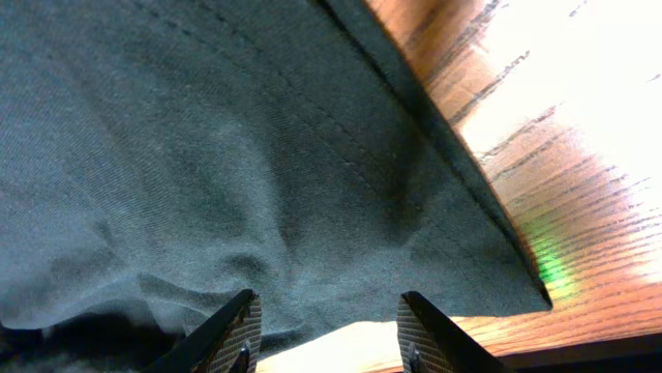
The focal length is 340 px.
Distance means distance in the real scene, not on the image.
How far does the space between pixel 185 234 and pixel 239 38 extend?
6.5cm

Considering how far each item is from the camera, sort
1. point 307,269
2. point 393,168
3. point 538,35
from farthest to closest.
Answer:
1. point 307,269
2. point 393,168
3. point 538,35

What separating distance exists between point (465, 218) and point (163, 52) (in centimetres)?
8.0

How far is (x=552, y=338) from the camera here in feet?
0.491

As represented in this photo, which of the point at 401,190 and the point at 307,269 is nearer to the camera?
the point at 401,190

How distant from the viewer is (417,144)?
74 mm

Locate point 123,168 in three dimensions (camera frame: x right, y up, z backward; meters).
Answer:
(-0.055, 0.004, -0.089)

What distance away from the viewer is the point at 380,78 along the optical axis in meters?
0.064

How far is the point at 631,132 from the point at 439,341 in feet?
0.185

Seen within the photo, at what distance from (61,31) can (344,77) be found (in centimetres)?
5.6

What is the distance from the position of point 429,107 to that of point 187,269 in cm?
9.4

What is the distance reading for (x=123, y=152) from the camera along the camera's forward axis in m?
0.086

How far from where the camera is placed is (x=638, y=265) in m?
0.099

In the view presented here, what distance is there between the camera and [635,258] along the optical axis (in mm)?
96

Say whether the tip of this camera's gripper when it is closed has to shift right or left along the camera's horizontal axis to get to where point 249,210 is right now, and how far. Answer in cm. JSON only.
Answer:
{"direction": "left", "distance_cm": 2.2}

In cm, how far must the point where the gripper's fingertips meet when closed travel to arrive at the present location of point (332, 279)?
2.0

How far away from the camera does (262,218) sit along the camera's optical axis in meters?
0.097

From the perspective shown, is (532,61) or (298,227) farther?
(298,227)

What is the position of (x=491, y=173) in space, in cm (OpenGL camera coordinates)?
(3.9, 0.3, -7.9)

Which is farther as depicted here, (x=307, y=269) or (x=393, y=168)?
(x=307, y=269)

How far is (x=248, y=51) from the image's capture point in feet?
0.207

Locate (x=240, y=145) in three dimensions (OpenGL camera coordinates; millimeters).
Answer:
(-21, 9, -80)

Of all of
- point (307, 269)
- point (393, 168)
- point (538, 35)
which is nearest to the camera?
point (538, 35)

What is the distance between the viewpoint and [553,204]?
8.5cm

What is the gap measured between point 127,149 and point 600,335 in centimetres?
19.0

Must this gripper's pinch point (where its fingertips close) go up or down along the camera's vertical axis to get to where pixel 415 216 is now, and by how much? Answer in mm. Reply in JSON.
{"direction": "up", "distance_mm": 27}

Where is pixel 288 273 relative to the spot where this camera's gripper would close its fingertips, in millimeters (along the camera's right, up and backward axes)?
(-13, 5, -19)
